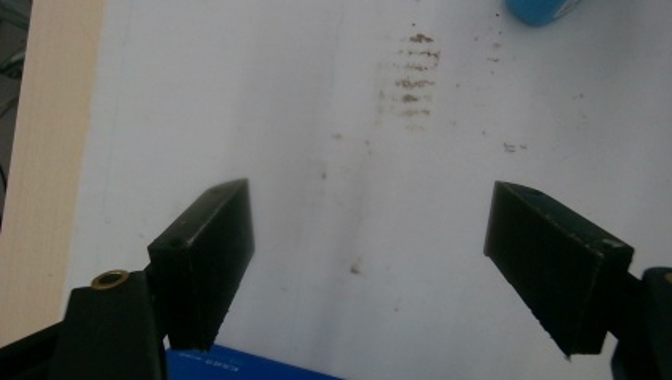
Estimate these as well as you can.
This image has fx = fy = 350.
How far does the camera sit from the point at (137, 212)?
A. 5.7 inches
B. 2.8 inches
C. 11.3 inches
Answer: C.
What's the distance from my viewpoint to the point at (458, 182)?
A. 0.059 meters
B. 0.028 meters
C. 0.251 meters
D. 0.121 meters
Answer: C.
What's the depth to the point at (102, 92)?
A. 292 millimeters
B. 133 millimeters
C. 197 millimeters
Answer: A.
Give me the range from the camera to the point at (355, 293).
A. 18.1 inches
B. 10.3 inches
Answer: B.
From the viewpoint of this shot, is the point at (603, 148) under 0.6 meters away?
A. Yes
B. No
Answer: A.
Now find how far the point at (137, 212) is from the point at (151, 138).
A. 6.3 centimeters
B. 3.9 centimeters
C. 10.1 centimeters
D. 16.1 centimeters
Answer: A.
